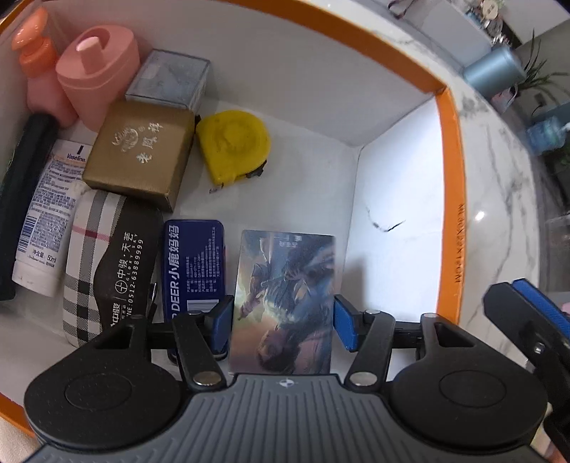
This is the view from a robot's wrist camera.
1. Please compute the straight-line distance between the spot at (395, 154) and the spot at (224, 227). I need it in centimeters.
13.3 centimetres.
2. Of the spot at (224, 227) and the spot at (431, 318), which has the smaller depth?
The spot at (431, 318).
3. If you measured straight from the spot at (431, 318) to the spot at (280, 332) with a ruler, what would you get? I need it in centimeters.
7.2 centimetres.
4. Estimate depth: the spot at (280, 332). I need it in centimeters.
12.7 centimetres.
5. For this image, determine the depth of the spot at (287, 192). I need it in centimeters.
20.1 centimetres.
